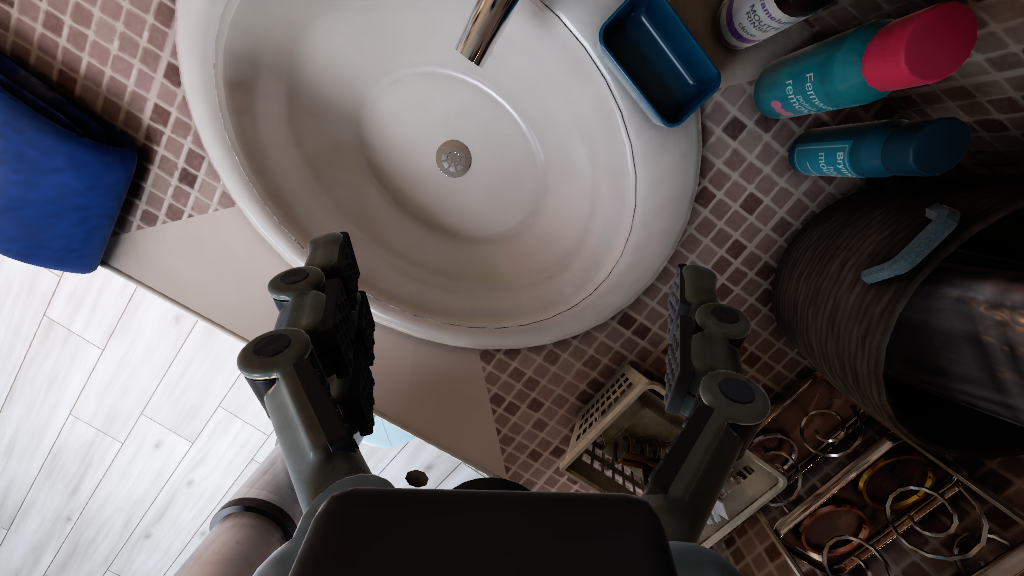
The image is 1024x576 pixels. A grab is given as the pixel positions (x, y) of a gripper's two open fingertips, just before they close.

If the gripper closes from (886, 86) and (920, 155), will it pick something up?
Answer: No

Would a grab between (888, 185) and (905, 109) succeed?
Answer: Yes

